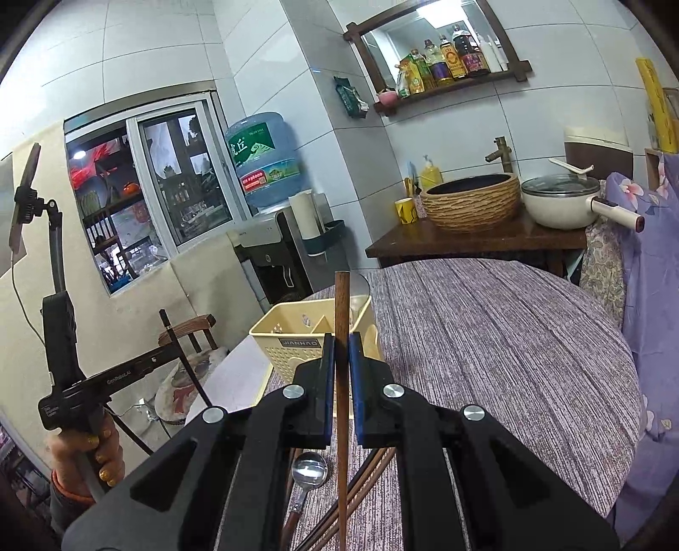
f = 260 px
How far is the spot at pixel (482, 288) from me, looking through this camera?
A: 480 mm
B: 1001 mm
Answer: A
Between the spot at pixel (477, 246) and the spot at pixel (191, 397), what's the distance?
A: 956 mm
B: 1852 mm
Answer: A
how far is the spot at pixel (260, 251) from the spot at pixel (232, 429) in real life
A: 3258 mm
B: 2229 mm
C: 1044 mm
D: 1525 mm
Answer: C
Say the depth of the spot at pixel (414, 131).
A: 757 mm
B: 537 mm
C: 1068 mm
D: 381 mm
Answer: C
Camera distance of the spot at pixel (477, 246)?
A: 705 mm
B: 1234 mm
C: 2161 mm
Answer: A
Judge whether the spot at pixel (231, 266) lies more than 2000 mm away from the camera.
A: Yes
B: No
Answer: B
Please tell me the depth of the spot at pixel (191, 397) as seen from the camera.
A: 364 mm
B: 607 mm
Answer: B
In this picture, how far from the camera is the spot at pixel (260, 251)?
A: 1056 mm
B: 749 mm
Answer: A
